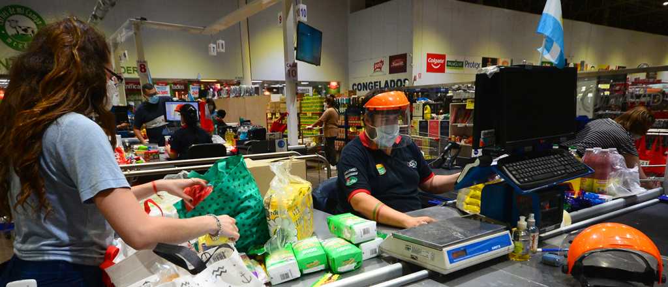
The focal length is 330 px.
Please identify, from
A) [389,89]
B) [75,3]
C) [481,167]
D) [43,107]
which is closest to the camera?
[43,107]

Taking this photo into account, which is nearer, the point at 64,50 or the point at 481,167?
the point at 64,50

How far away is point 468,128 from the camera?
23.1 feet

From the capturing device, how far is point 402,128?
2211 mm

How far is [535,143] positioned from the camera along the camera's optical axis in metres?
1.54

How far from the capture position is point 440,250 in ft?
3.83

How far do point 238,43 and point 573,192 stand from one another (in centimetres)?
1204

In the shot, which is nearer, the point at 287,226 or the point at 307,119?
the point at 287,226

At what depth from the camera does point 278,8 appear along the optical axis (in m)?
12.0

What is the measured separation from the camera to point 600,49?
15172 millimetres

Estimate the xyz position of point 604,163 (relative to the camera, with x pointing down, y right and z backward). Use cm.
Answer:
(13, 181, -223)

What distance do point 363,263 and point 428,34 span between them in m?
11.2

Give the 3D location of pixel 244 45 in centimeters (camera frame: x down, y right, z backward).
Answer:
(-362, -330, -1231)

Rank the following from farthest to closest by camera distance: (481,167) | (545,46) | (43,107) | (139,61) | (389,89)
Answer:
1. (139,61)
2. (389,89)
3. (545,46)
4. (481,167)
5. (43,107)

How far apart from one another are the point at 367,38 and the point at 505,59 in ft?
17.7

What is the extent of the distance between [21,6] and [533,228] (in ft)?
41.8

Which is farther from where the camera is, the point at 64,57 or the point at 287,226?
the point at 287,226

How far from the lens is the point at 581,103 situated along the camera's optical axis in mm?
5094

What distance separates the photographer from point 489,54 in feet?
41.2

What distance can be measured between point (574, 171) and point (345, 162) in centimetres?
116

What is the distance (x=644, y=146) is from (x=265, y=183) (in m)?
6.14

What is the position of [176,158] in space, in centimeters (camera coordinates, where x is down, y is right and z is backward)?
(19, -199, -420)

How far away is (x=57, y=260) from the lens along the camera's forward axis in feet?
3.37
